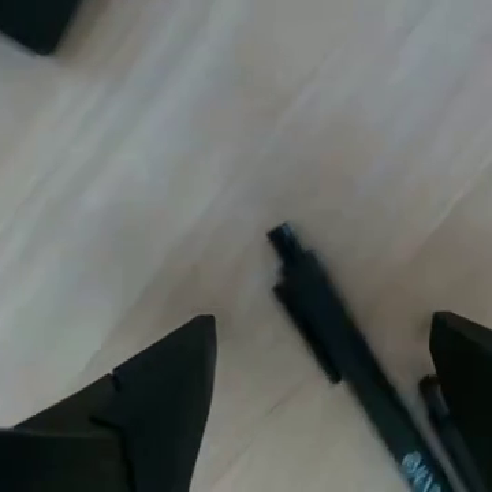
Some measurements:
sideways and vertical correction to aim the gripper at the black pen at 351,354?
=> right: 0.7 cm; down: 0.4 cm
